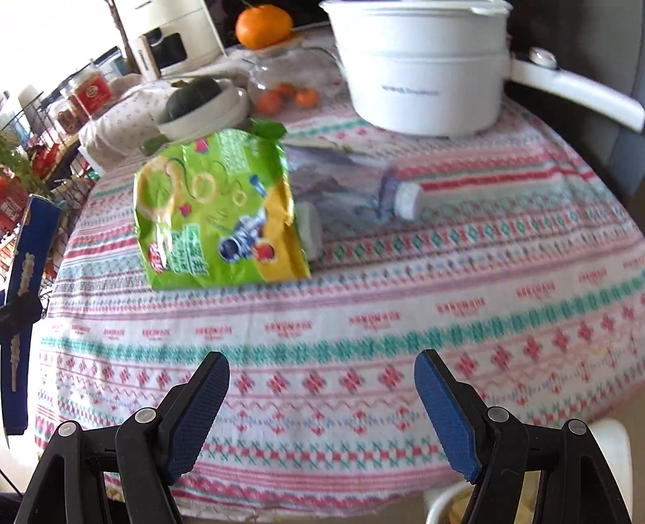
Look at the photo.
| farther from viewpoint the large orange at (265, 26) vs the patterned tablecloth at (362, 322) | the large orange |
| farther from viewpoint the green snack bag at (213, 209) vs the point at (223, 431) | the green snack bag at (213, 209) |
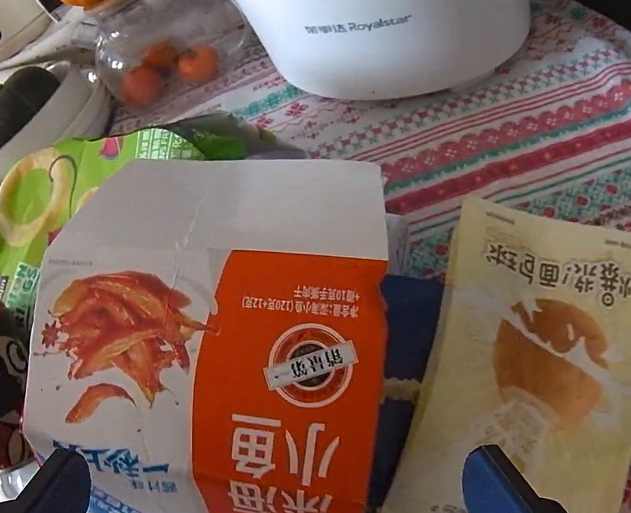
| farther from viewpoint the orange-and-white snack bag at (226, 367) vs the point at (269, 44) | the point at (269, 44) |
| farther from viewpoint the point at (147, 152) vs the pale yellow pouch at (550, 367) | the point at (147, 152) |
